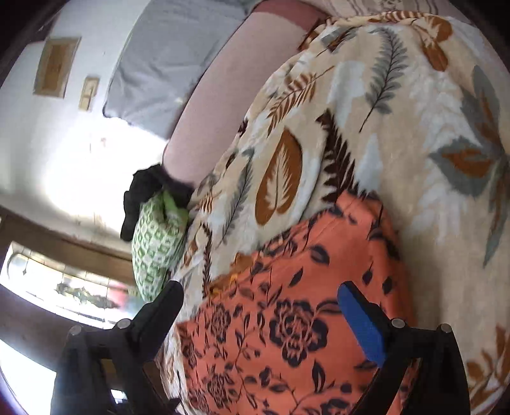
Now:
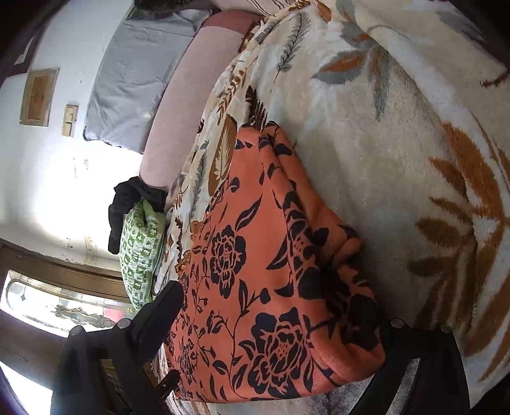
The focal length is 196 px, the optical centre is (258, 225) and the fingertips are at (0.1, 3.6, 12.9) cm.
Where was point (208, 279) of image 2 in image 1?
[265, 335]
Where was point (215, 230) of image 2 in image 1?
[282, 293]
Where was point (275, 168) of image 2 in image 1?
[394, 285]
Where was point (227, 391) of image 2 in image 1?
out of view
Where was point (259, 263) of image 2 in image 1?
[345, 357]
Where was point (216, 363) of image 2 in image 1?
[268, 412]
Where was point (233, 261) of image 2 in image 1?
[307, 338]
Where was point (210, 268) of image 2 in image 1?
[269, 327]
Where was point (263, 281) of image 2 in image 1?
[347, 375]
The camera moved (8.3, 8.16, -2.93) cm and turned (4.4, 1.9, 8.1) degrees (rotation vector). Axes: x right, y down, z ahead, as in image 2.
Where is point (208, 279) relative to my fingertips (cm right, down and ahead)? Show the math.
Match in image 1: (265, 335)
Lens distortion: too large to triangulate
Estimated depth ~ 23.0 cm
Right of the camera ~ -6.1 cm
Down from the camera ~ 6.7 cm
Offset = (right, down, depth) - fingertips = (-6.1, 6.7, 23.0) - (0.1, 3.6, 12.9) = (-6.2, 3.1, 10.1) cm
Would closing now pinch that exact spot? no
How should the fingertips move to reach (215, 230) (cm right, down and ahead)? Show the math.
Match in image 1: (282, 293)
Lens distortion: small
Without the rotation = (282, 293) rotated by (-4.4, -1.9, -8.1) degrees = (287, 306)
Disparity in y = 306 - 230 = 76 px
Pixels from centre = 306 - 225 = 81 px
Depth = (focal length * move down - pixels from centre * move ahead) / disparity = (196 * 8.16 - 81 * (-2.93)) / 76 = (1599.36 - (-237.33)) / 76 = 1836.69 / 76 = 24.2 cm
Right of the camera = (x - centre x) * depth / focal length = (215 - 258) * 24.2 / 196 = -5.3 cm
Down from the camera = (y - centre y) * depth / focal length = (230 - 225) * 24.2 / 196 = 0.6 cm
Offset = (right, down, depth) - fingertips = (-5.3, 0.6, 24.2) - (0.1, 3.6, 12.9) = (-5.4, -3.0, 11.3) cm
Would closing now pinch that exact spot? no
